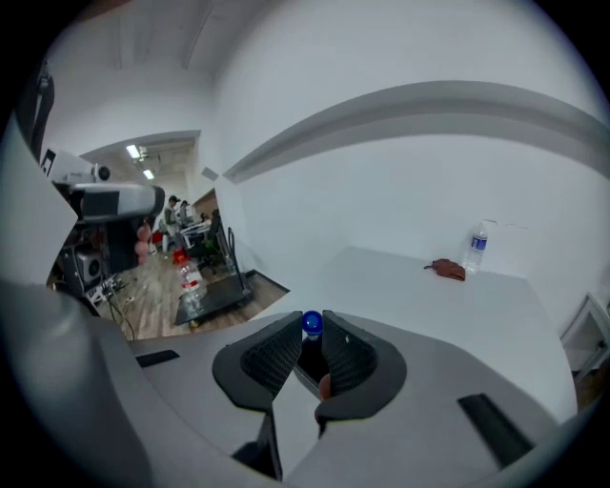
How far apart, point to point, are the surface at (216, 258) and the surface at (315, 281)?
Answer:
Roughly 2.239 m
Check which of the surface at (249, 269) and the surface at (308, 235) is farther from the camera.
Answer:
The surface at (249, 269)
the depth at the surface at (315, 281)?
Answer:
Roughly 0.558 m
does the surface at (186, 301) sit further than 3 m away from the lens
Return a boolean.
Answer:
False
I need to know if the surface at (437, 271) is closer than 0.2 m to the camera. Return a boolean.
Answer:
False
